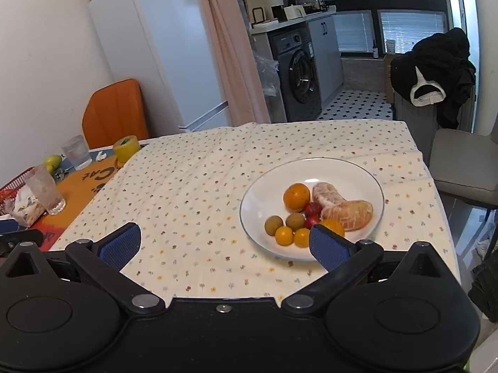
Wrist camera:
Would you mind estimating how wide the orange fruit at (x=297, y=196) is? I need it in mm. 36 mm
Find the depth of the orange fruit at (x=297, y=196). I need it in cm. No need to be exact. 37 cm
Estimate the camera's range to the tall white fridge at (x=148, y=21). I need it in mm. 996 mm
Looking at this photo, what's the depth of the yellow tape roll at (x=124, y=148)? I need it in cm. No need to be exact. 72 cm
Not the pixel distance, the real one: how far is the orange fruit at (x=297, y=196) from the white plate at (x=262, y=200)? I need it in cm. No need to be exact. 6 cm
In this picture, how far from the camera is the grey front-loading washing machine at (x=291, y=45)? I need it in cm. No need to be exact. 176 cm
